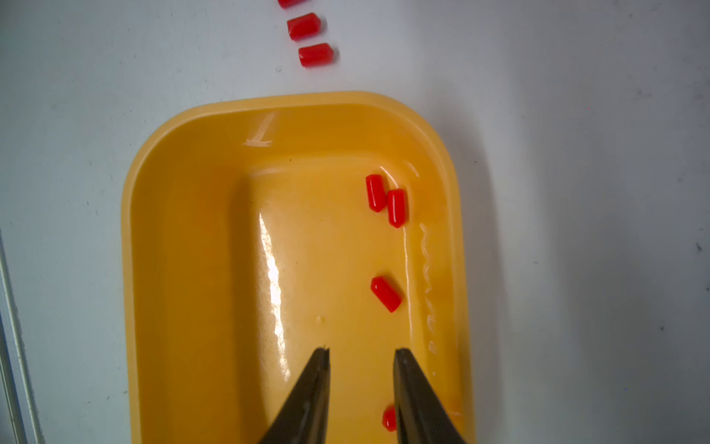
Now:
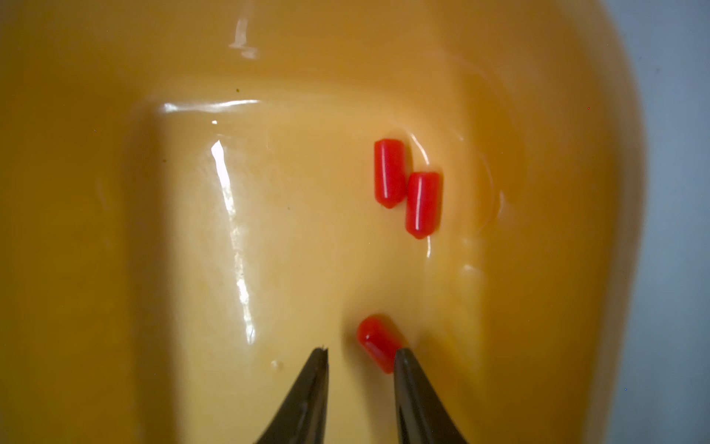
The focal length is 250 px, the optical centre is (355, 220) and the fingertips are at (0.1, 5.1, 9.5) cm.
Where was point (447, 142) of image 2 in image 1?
[404, 171]
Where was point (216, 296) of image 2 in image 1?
[282, 278]
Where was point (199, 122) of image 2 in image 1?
[270, 179]
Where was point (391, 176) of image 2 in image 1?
[376, 194]
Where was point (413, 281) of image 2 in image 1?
[398, 253]
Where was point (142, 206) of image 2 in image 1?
[240, 229]
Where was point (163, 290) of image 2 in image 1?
[251, 277]
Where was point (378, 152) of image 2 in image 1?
[368, 182]
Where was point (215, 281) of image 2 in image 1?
[281, 269]
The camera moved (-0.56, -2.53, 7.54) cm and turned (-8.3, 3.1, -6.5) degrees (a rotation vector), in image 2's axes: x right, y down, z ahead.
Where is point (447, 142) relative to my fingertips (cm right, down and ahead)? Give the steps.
Match in image 1: (404, 171)
Lens distortion: small
With the camera's turn undone = (404, 171) rotated by (8.3, -3.1, 6.5) degrees = (399, 138)
Shift in x = 399 - 447 = -48 px
Pixels from centre = 399 - 355 = 44 px
Depth = (focal length · move right - pixels from centre · move ahead) / shift = (250 · (-0.56) - 44 · 7.54) / (-48) = (-140 - 331.76) / (-48) = -471.76 / (-48) = 9.8 cm
Right of the camera ≈ 3.6 cm
Down from the camera ≈ -2.9 cm
Offset = (right, down, depth) - fingertips = (3.6, -2.9, 9.8) - (0.1, 5.1, 9.5) = (3.5, -8.0, 0.3) cm
Would closing now pinch that exact spot? no
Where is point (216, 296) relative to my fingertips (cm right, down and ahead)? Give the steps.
Match in image 1: (282, 278)
Lens distortion: small
With the camera's turn undone = (282, 278) rotated by (8.3, -3.1, 6.5) degrees = (265, 232)
Shift in y = 232 - 296 = -64 px
Pixels from centre = 232 - 220 = 12 px
Depth = (focal length · move down - pixels from centre · move ahead) / shift = (250 · (-2.53) - 12 · 7.54) / (-64) = (-632.5 - 90.48) / (-64) = -722.98 / (-64) = 11.3 cm
Right of the camera ≈ -6.4 cm
Down from the camera ≈ 3.2 cm
Offset = (right, down, depth) - fingertips = (-6.4, 3.2, 11.3) - (0.1, 5.1, 9.5) = (-6.5, -1.9, 1.8) cm
Would closing now pinch that exact spot? no
